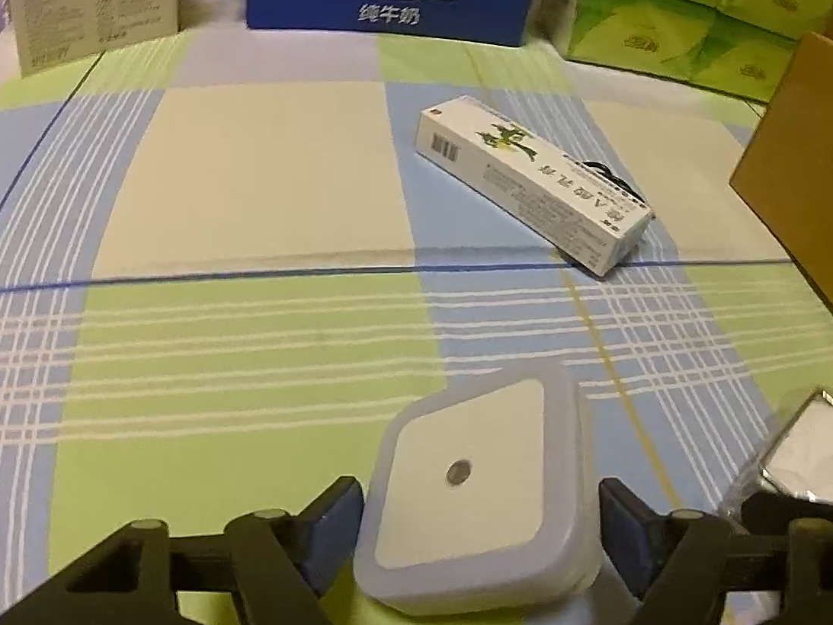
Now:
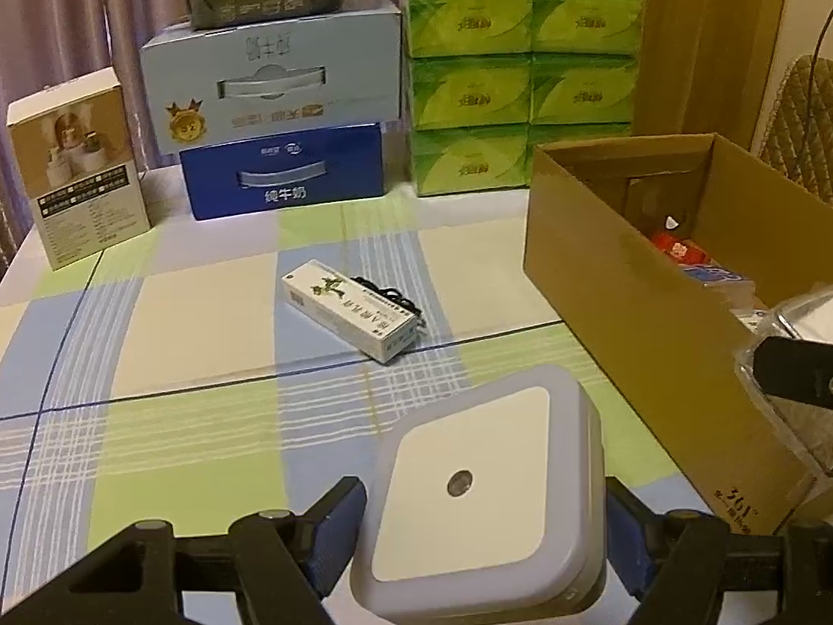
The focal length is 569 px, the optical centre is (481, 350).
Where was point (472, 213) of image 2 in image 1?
[640, 96]
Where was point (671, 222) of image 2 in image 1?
out of view
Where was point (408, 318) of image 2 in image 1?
[646, 212]
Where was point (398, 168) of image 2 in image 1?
[534, 20]
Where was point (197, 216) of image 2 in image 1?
[252, 24]
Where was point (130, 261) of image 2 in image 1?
[143, 68]
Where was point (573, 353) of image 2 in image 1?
[817, 309]
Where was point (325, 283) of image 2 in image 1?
[499, 133]
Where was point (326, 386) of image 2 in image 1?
[514, 300]
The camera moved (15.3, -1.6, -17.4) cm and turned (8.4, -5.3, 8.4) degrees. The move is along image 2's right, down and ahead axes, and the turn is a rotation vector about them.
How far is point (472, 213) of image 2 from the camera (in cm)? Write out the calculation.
Match in image 1: (640, 96)
Lens distortion: too large to triangulate
Depth by eye ≈ 61.2 cm
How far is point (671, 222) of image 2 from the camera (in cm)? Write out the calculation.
Match in image 1: out of view, so can't triangulate
Depth by eye ≈ 56.8 cm
